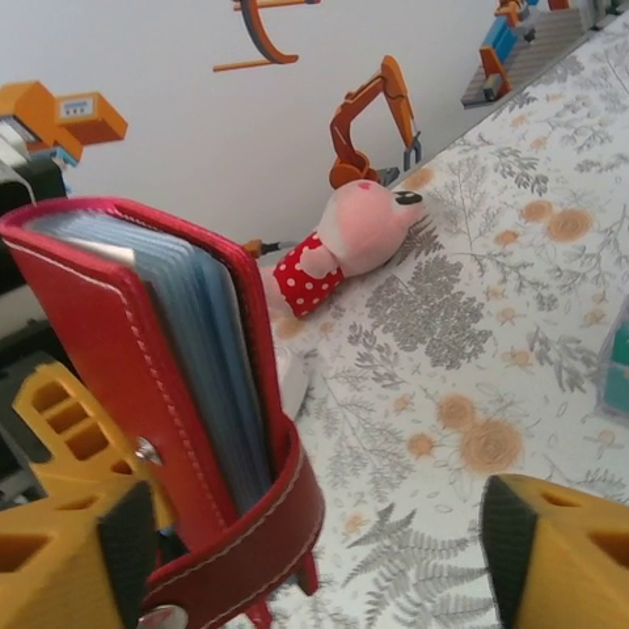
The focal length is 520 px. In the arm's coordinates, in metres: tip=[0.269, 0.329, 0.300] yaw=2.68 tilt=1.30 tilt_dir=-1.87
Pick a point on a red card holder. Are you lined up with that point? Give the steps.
Red card holder: at (95, 300)
Spot straight below the gripper: below the picture
Error right in the picture ≈ -0.023 m
Error up in the picture ≈ 0.028 m
Picture right, in the arm's axes = (cos(yaw), sin(yaw)) = (cos(2.68), sin(2.68)) = (-0.895, 0.445)
Picture up, in the arm's axes = (-sin(yaw), cos(yaw)) = (-0.445, -0.895)
Move = error right × picture right + error up × picture up = -0.023 × (-0.895, 0.445) + 0.028 × (-0.445, -0.895) = (0.008, -0.035) m
New position = tip + move = (0.269, 0.329) + (0.008, -0.035) = (0.277, 0.294) m
Distance to move = √(0.008² + (-0.035)²) = 0.036 m
Lined up (within 0.02 m)? 0.036 ≥ 0.02, so no
